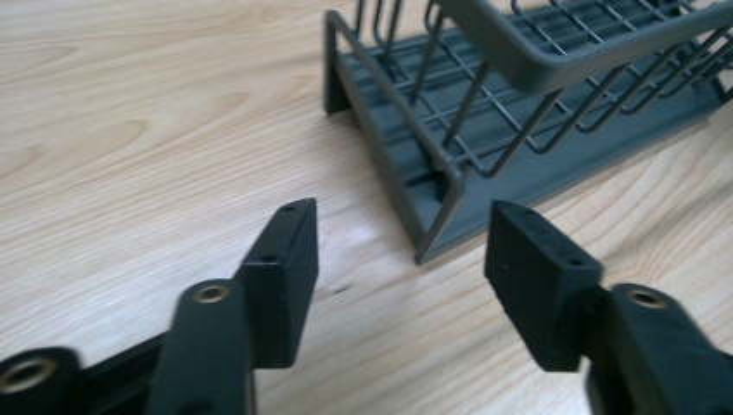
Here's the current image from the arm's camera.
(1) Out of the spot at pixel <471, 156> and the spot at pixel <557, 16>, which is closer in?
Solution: I'd say the spot at pixel <471, 156>.
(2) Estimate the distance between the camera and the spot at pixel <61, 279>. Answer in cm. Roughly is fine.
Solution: Roughly 14 cm from the viewpoint.
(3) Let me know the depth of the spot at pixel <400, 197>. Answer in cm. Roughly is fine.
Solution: Looks like 16 cm.
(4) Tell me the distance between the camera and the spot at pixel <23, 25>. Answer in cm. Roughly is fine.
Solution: I'd estimate 20 cm.
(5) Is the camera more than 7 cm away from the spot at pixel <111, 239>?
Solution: yes
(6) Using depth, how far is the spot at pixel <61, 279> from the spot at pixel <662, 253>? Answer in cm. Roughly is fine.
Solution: 26 cm
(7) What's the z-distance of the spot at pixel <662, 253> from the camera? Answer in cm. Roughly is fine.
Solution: I'd estimate 18 cm.
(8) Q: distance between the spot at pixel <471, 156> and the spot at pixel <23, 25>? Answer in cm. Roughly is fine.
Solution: 24 cm or so.
